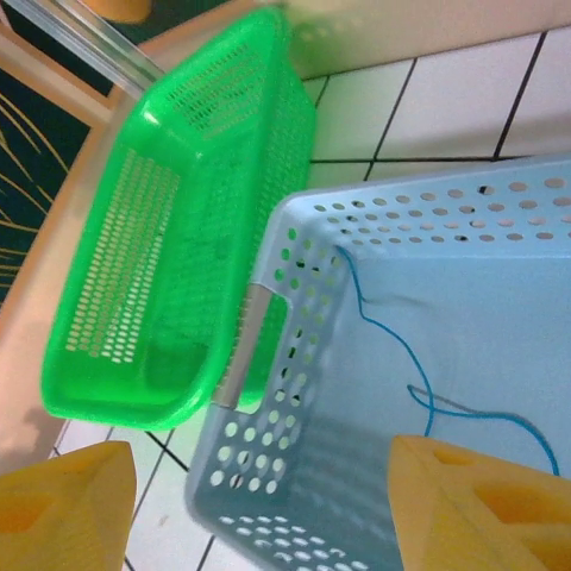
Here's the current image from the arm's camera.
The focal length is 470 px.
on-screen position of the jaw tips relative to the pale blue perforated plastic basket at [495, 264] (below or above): Below.
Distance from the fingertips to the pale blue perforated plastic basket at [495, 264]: 24 centimeters.
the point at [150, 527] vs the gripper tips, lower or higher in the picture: Lower.
